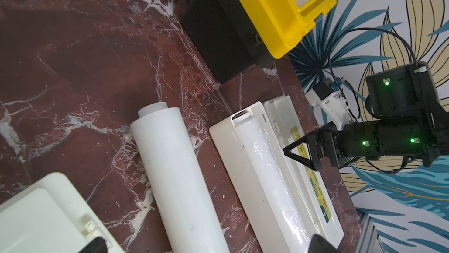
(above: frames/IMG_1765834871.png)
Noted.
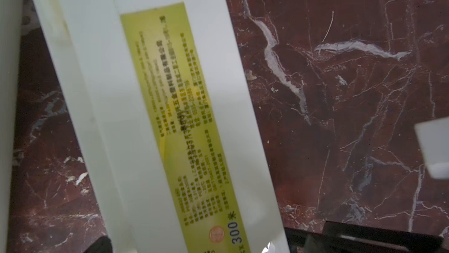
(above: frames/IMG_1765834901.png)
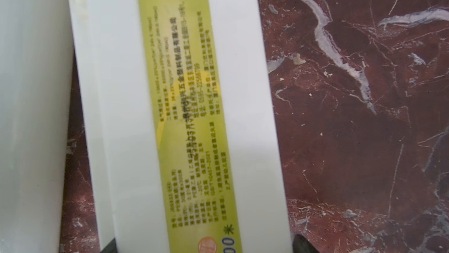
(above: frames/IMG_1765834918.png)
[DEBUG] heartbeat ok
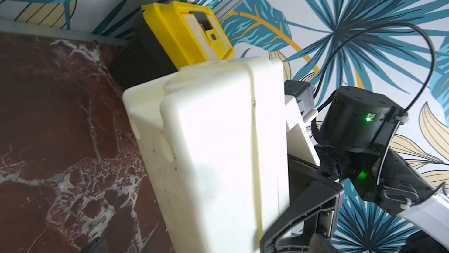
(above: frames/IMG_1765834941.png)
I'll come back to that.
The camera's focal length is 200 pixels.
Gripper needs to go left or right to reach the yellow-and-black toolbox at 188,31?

left

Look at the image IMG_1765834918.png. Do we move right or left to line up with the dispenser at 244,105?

right

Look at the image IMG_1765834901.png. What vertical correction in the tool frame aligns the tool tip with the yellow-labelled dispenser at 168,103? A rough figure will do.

up by 6cm

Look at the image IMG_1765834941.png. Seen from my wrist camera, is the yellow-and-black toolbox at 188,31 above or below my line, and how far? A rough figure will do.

up by 7cm

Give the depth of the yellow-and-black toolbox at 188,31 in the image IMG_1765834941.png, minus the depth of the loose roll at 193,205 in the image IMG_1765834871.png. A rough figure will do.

10cm

